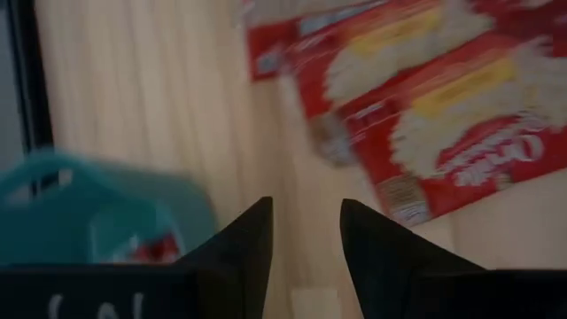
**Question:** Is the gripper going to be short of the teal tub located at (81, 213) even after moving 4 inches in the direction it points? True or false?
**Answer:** true

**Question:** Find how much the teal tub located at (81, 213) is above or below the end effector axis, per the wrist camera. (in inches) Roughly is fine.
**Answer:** 3 inches down

